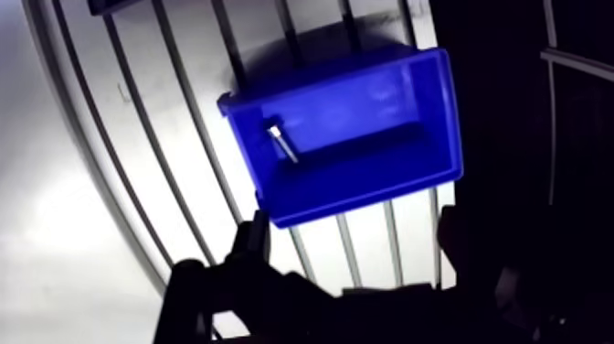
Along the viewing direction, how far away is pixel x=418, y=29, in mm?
Around 271 mm.
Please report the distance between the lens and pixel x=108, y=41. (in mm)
Maybe 268 mm.
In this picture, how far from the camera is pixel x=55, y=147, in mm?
302 mm from the camera.
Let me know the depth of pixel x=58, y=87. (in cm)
I'd say 27.8 cm.
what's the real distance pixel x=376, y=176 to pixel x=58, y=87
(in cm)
Approximately 30.9 cm.
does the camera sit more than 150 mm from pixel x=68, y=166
Yes.
